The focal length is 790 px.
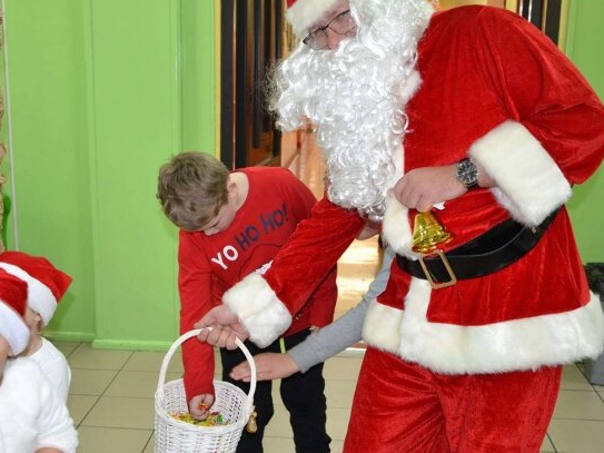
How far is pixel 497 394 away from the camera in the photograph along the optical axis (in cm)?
165

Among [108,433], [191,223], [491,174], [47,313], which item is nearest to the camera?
[491,174]

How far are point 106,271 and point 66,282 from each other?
227 cm

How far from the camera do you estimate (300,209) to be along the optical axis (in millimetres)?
2496

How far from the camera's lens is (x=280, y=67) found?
1903mm

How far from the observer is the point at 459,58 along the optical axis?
5.27ft

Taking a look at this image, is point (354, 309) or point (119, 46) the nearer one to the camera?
point (354, 309)

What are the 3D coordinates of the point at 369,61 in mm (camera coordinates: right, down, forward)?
(142, -347, 1684)

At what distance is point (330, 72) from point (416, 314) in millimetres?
562

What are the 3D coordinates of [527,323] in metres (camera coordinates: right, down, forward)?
(0.46, 0.20, 1.62)

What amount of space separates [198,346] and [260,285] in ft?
1.16

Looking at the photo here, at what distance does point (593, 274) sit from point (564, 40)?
3.74 ft

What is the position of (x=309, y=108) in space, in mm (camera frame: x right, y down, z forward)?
(17, -272, 1834)

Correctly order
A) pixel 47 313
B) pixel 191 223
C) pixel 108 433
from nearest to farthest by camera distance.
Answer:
pixel 47 313 < pixel 191 223 < pixel 108 433

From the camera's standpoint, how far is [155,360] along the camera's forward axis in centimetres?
412

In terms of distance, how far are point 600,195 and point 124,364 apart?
259cm

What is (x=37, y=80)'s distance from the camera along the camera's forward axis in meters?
4.16

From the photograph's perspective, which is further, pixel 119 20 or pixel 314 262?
pixel 119 20

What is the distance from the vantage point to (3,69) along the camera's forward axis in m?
4.17

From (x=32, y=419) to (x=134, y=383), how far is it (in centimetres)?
231

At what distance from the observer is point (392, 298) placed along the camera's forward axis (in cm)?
179

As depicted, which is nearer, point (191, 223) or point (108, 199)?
point (191, 223)

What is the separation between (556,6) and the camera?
3904 millimetres
